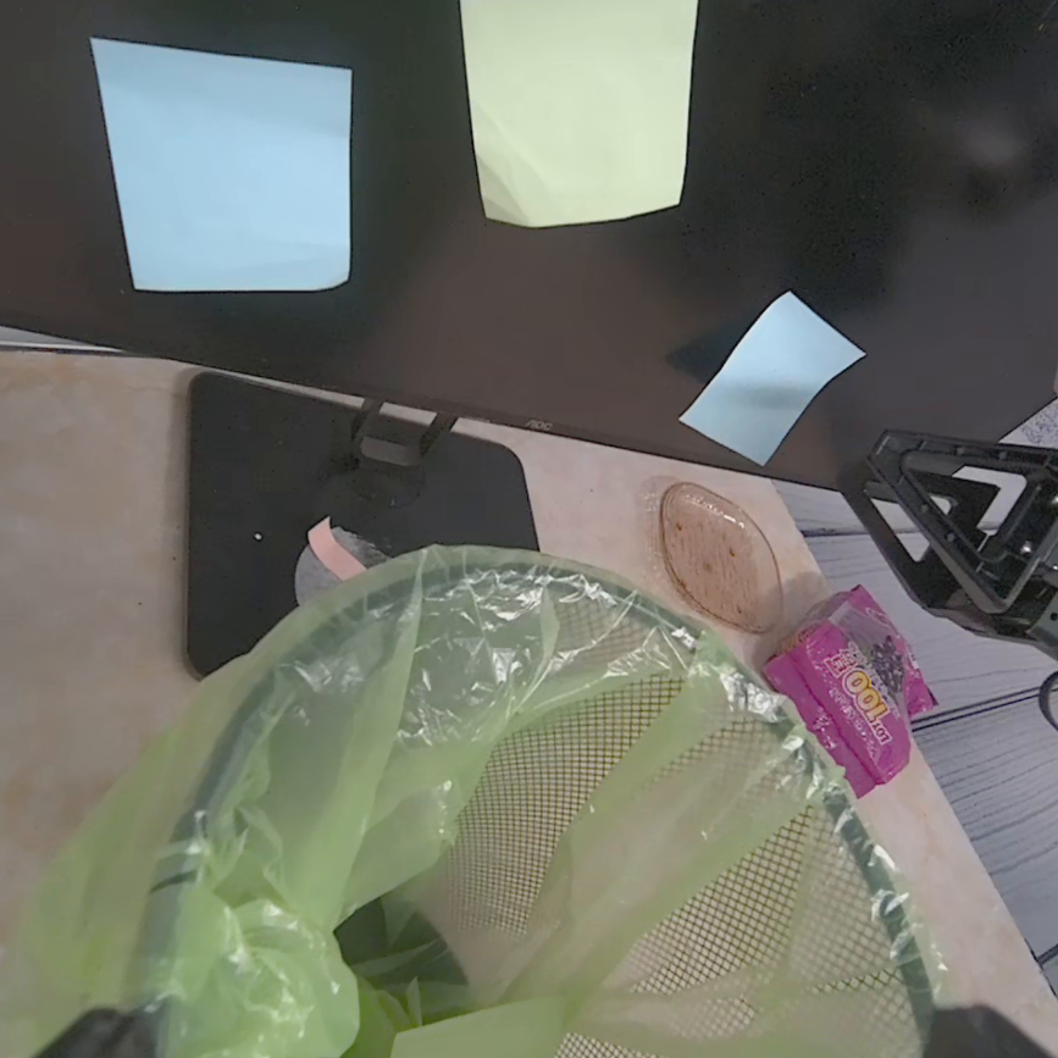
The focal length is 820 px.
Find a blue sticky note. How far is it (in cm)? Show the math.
Location: (230, 132)
Opposite edges: (112, 165), (348, 165)
Size in pixels = 348 − 112 = 236 px
Actual size ≈ 7.6 cm
Distance = focal length × actual size / size in pixels = 820 × 7.6 / 236 = 26.4 cm
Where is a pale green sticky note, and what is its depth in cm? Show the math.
Location: (579, 50)
Opposite edges: (471, 111), (688, 87)
Size in pixels = √((688 − 471)² + (111 − 87)²) = 218 px
Actual size ≈ 7.3 cm
Distance = focal length × actual size / size in pixels = 820 × 7.3 / 218 = 27.5 cm
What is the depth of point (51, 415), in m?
0.468
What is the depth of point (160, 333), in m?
0.328
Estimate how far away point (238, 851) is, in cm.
18.6
